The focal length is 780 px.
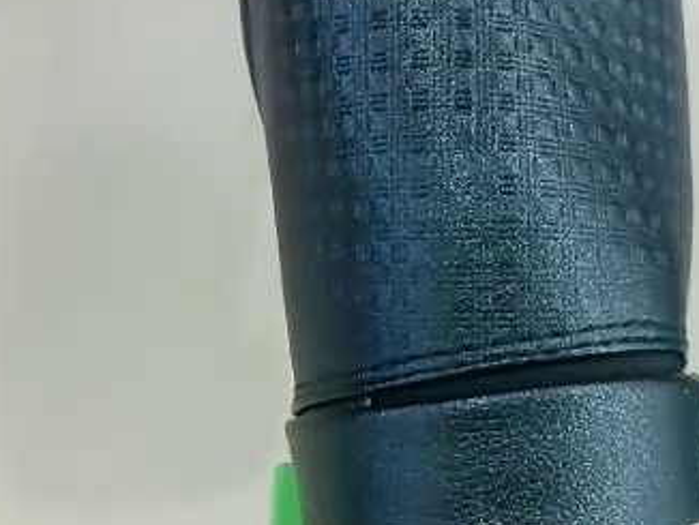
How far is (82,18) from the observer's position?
24.6cm

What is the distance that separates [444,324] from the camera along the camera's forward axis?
8.8cm

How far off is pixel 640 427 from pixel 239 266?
20.5 centimetres

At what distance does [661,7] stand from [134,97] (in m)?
0.200

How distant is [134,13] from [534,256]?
20.3 cm

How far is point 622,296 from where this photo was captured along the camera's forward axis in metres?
0.088

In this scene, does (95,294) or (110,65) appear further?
(95,294)

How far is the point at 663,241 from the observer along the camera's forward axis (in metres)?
0.092

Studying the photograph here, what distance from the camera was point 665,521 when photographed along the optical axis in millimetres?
86

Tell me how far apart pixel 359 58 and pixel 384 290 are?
0.028 meters

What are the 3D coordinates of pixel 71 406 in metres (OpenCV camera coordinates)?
(-0.112, 0.058, 0.296)

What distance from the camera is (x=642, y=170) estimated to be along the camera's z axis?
0.090 m

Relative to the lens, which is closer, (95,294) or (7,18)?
(7,18)

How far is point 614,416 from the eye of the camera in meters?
0.084

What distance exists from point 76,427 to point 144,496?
0.042 meters

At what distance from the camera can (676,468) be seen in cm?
8.7

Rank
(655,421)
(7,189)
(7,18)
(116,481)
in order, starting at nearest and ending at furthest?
(655,421), (7,18), (7,189), (116,481)

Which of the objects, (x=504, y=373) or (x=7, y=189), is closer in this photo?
(x=504, y=373)

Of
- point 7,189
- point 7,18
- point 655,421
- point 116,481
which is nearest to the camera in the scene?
point 655,421

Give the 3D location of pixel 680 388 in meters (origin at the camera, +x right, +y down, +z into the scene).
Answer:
(0.041, 0.015, 0.089)

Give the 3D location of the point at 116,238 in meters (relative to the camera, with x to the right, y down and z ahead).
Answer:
(-0.084, -0.009, 0.273)

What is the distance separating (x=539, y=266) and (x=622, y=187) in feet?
0.049

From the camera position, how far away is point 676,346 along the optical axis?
9.1 cm
